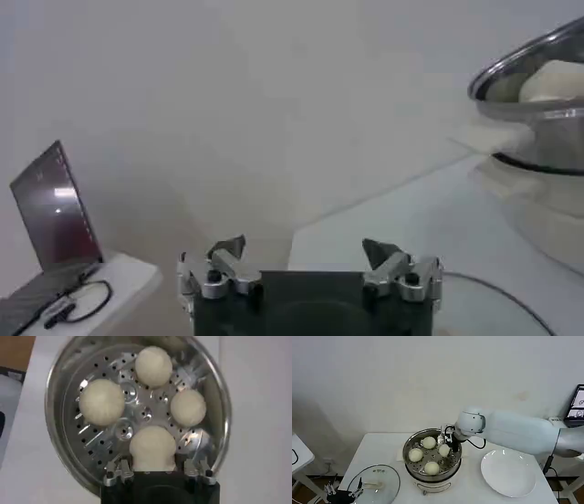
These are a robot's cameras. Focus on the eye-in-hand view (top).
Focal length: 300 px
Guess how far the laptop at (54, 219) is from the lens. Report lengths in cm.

~69.1 cm

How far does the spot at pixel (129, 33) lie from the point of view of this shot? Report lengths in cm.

~67.7 cm

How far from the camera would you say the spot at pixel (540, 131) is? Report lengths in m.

~0.280 m

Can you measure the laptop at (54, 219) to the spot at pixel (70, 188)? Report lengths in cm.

~15.1 cm

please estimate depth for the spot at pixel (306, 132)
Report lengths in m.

~0.701 m

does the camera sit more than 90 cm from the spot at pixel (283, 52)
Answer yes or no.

No

